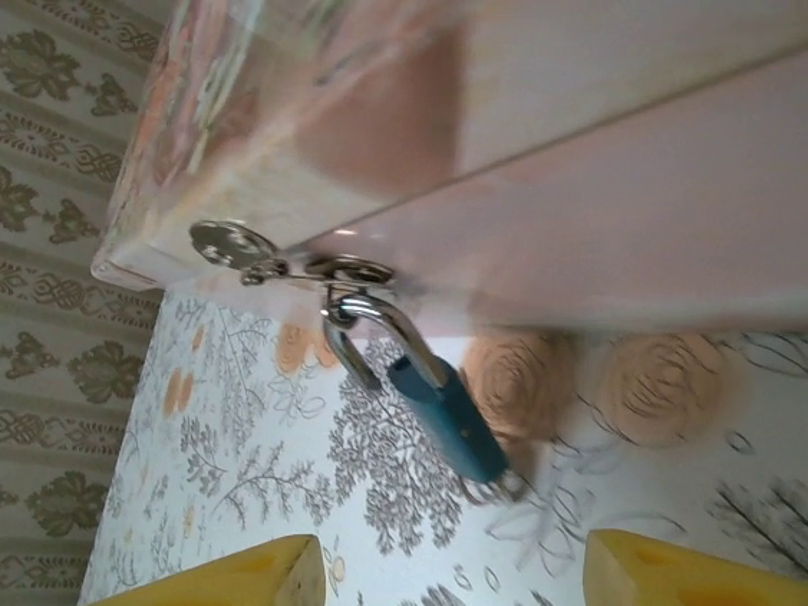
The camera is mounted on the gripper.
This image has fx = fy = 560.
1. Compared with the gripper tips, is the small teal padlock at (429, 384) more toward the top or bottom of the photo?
Top.
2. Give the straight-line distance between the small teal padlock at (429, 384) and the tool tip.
Approx. 0.035 metres.
